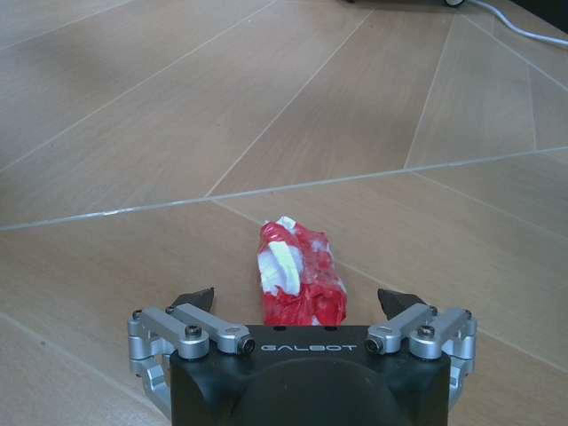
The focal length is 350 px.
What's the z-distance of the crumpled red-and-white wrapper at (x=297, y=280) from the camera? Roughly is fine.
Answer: 21 centimetres
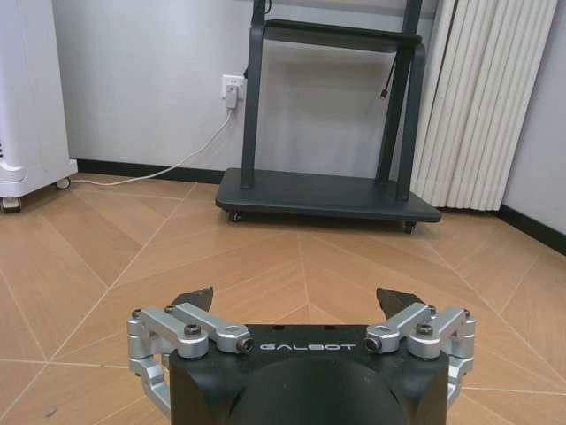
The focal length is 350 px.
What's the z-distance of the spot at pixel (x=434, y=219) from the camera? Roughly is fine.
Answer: 105 centimetres
